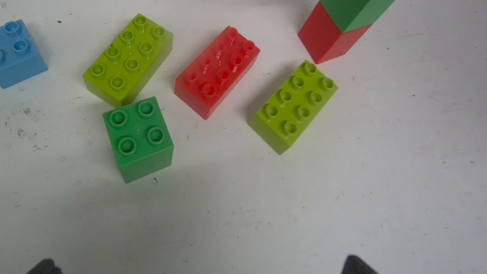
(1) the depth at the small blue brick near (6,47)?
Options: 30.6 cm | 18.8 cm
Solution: 18.8 cm
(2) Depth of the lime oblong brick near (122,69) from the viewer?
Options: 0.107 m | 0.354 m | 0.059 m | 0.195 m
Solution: 0.195 m
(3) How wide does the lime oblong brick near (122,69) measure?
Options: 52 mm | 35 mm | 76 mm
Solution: 35 mm
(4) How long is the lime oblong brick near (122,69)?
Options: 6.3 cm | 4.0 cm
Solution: 6.3 cm
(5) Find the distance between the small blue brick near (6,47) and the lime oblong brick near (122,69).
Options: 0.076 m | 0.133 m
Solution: 0.076 m
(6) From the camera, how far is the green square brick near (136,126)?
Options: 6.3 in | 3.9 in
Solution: 6.3 in
